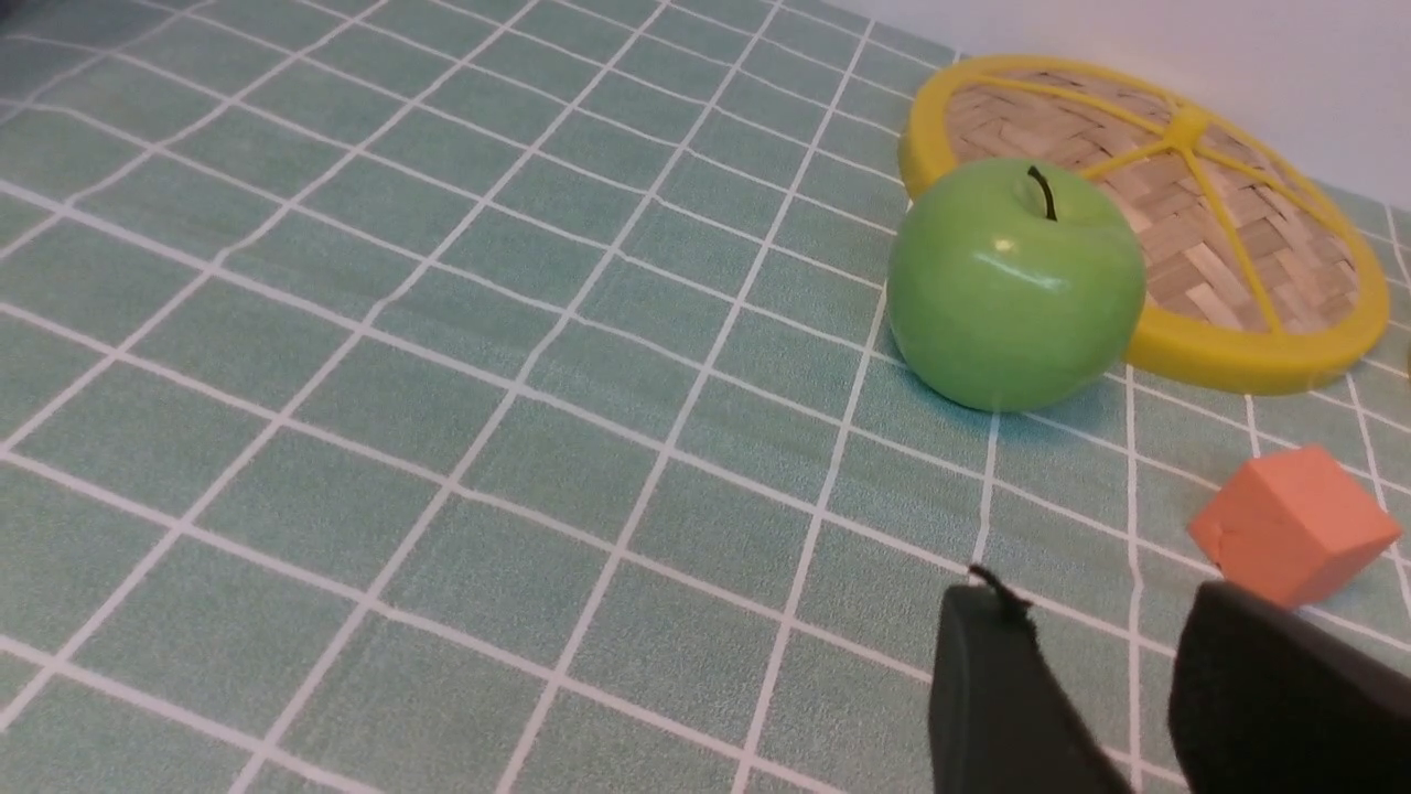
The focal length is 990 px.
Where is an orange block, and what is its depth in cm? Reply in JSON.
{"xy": [1291, 530], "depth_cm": 28.8}
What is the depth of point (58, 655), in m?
0.204
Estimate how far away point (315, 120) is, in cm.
34.9
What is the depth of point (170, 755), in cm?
19.7
